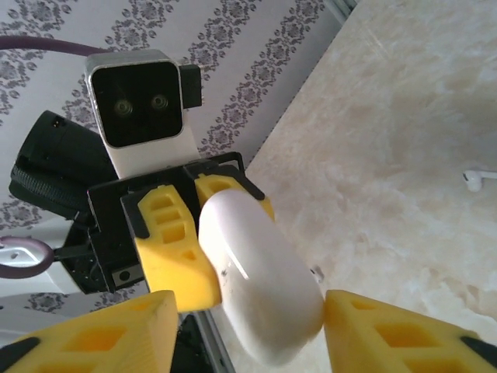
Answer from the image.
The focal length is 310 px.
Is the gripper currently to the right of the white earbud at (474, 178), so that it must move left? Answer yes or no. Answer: no
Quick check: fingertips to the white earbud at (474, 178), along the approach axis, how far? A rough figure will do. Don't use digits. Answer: twenty-one centimetres
